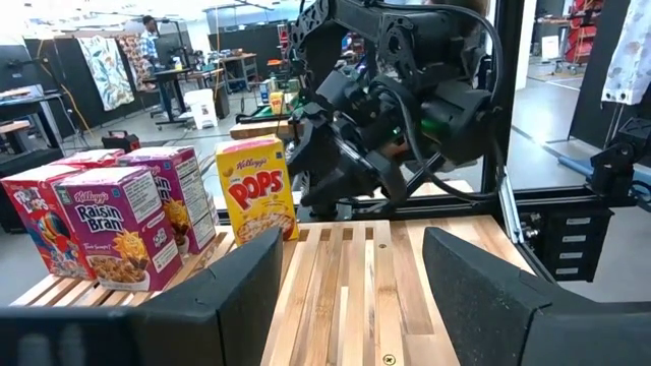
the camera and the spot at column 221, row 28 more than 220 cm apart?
yes
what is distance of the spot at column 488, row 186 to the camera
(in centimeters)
about 70.0 cm
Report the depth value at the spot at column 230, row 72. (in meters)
about 5.156 m
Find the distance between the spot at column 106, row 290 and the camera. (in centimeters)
about 34.3 cm
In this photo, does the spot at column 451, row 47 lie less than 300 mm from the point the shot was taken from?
no
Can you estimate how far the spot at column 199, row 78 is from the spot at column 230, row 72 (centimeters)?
about 47.1 cm
